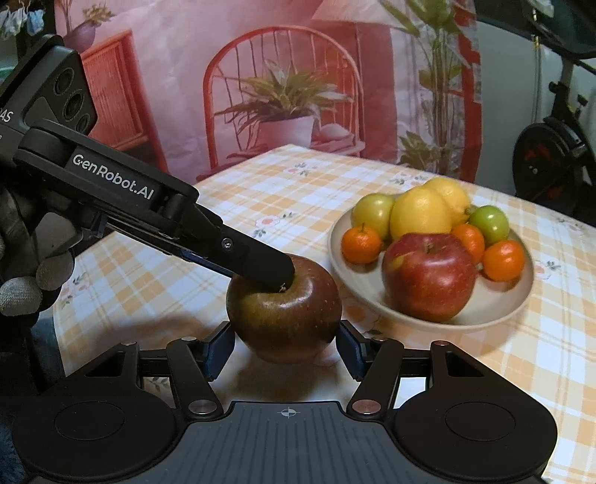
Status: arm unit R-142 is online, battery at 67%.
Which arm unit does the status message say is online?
R-142
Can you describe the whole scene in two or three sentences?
A table with a yellow and white checked cloth holds a pale plate of mixed fruit, and a dark reddish-brown apple is between the black gripper's fingers in front of it. Another black gripper device reaches in from the left. Behind the table is a pinkish-red printed backdrop showing a chair and potted plants, with what looks like an exercise bike at the right.
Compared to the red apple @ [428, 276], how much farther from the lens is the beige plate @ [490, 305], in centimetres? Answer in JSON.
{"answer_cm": 2.9}
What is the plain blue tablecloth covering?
The table, but the cloth is yellow and white checked.
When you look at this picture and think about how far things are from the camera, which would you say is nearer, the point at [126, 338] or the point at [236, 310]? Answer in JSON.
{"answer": "point at [236, 310]"}
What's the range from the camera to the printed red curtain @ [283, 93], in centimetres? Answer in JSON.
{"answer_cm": 59.0}
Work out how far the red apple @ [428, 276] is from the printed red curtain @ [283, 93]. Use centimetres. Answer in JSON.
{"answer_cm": 61.4}
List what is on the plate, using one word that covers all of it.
Fruit
